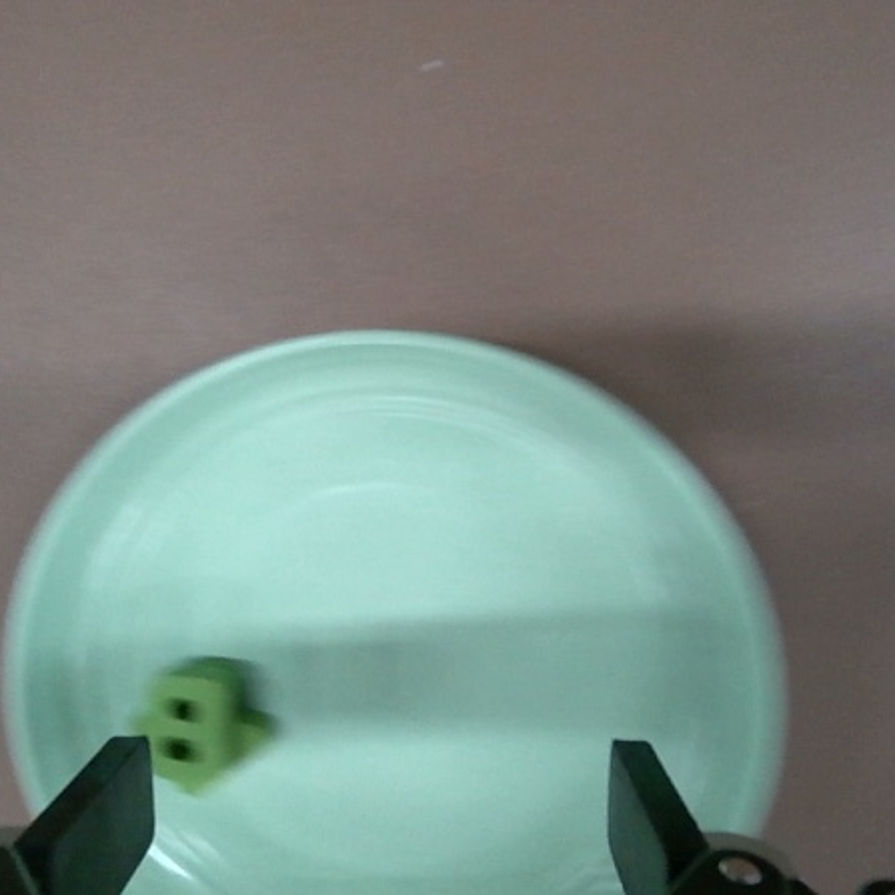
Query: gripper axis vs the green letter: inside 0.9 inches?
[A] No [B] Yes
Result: A
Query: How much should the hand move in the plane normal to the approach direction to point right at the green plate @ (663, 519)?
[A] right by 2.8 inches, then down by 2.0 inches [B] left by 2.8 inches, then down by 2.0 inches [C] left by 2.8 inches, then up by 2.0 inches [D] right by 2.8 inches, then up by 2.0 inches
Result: D
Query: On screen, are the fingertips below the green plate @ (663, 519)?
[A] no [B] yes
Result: B
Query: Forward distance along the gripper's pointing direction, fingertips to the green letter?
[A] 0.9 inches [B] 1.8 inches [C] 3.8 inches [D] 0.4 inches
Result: B
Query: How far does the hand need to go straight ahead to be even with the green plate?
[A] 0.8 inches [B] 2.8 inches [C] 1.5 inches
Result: C
